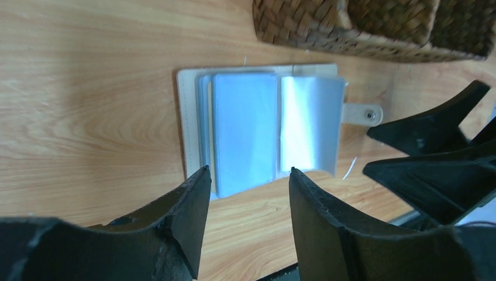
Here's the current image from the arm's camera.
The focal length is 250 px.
> If you were moving the woven basket at pixel (351, 29) instead, would you move it right or left, as the camera sees it, to put it dead centre?
left
> What sign is the woven basket at pixel (351, 29)'s horizontal offset from centre if leftward counts as positive, positive or negative?
negative
